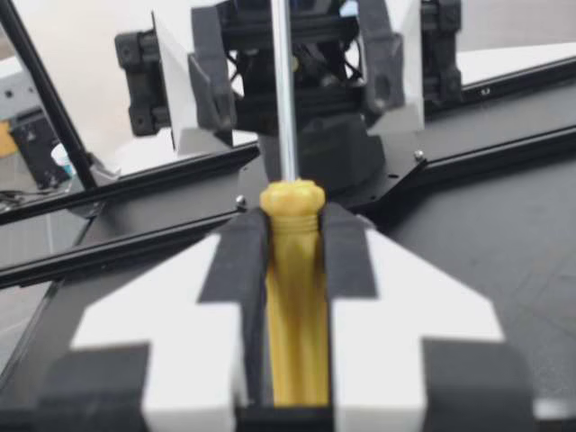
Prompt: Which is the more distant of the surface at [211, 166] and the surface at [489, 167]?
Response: the surface at [211, 166]

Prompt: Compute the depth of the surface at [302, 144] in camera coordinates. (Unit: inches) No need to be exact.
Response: 21 inches

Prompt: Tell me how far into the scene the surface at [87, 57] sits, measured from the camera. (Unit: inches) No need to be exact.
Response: 29 inches

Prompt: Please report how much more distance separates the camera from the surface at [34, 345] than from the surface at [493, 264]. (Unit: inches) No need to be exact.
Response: 3 inches

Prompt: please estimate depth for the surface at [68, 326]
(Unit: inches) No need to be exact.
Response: 21 inches

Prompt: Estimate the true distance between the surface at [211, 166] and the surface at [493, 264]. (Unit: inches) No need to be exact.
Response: 17 inches

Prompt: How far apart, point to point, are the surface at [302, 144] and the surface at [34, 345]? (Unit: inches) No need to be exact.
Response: 12 inches

